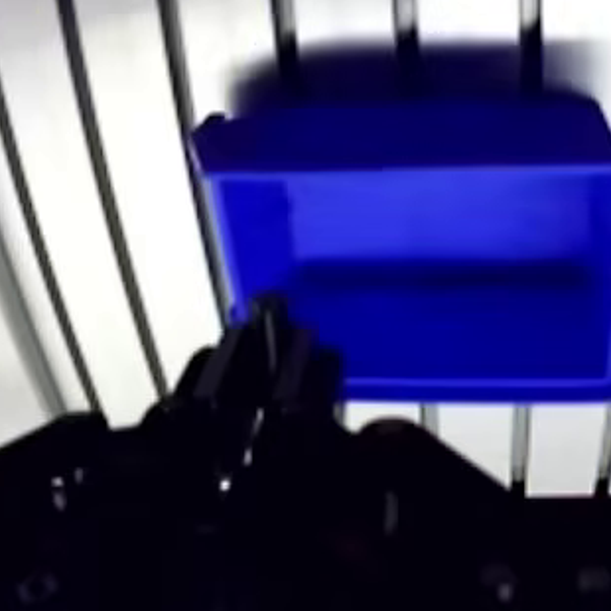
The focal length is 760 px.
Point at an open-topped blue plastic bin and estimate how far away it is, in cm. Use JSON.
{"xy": [434, 217], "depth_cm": 33.6}
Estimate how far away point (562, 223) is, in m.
0.331
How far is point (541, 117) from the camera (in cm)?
28.0
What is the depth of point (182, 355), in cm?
39.4
